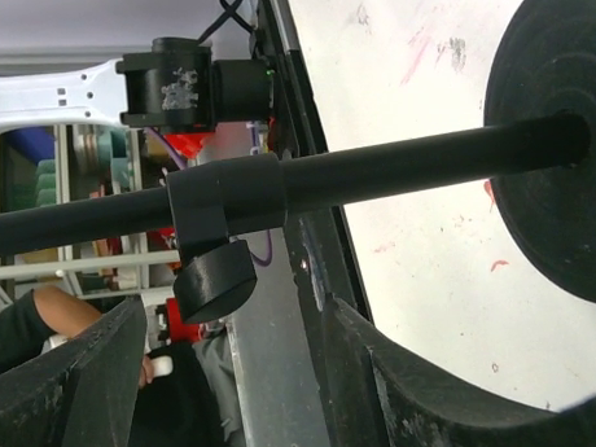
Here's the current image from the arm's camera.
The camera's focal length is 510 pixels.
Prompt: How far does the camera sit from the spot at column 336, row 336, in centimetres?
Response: Approximately 12 centimetres.

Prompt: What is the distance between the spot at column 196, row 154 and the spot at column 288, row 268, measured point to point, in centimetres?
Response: Approximately 46 centimetres.

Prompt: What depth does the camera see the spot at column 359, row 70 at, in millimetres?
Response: Approximately 364 millimetres.

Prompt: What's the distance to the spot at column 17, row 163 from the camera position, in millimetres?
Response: Approximately 2203 millimetres.

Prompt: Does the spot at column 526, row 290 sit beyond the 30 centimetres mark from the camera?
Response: No.

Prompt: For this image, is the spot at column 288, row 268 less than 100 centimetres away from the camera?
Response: Yes.

